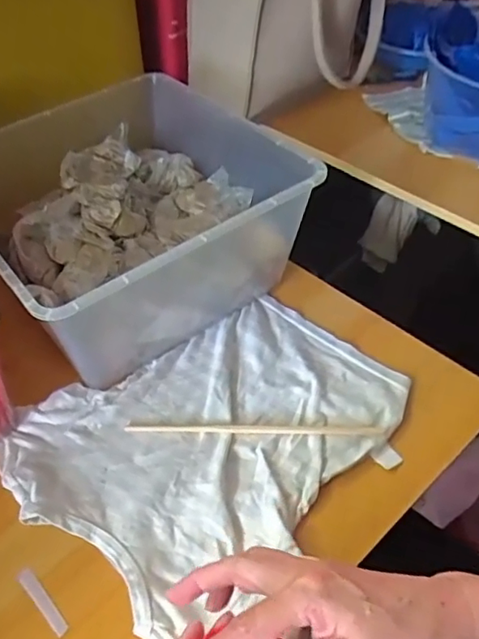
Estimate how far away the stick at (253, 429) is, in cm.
48.4
